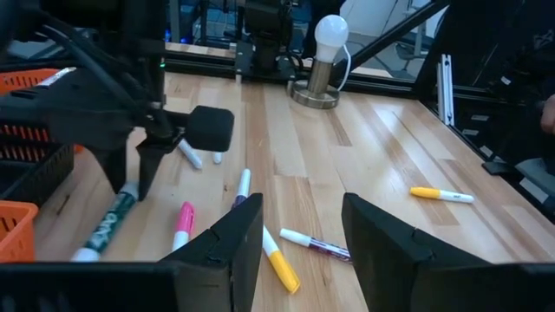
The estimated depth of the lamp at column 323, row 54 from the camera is 50.2 cm.
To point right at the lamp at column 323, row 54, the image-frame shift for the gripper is up.
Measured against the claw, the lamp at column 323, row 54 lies right.
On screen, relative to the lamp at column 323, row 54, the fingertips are lower.
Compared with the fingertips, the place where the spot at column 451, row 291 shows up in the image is lower.
